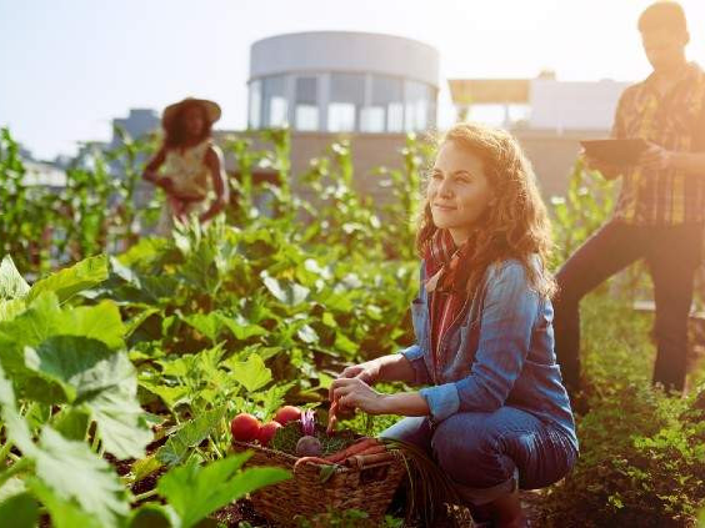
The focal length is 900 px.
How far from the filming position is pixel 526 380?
2.19 m

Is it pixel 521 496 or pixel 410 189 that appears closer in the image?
pixel 521 496

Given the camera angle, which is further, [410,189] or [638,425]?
[410,189]

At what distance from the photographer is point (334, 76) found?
23.6 m

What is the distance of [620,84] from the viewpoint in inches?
941

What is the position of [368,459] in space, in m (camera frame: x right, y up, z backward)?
(0.03, -0.43, -1.99)

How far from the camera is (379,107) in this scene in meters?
24.0

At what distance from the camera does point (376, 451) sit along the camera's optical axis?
2.04m

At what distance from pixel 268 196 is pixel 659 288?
40.4 ft

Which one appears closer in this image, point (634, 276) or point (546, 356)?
point (546, 356)

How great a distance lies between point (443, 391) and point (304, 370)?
109 centimetres

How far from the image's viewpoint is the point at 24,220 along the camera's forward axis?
7.16 m

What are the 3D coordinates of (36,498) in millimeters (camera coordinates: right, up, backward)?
(-561, -418, -1576)

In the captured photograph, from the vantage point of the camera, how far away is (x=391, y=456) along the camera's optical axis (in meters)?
2.07

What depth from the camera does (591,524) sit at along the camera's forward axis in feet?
7.71

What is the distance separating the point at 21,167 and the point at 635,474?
228 inches

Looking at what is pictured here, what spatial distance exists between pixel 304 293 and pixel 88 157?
5.74 m

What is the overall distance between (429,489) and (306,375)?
3.42ft

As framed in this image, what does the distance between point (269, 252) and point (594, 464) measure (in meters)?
2.53

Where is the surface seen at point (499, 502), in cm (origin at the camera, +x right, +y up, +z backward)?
(34, -56, -213)

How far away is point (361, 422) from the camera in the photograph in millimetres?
2598

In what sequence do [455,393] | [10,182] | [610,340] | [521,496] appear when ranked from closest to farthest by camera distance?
[455,393] → [521,496] → [610,340] → [10,182]

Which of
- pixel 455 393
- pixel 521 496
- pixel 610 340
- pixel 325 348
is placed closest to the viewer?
pixel 455 393
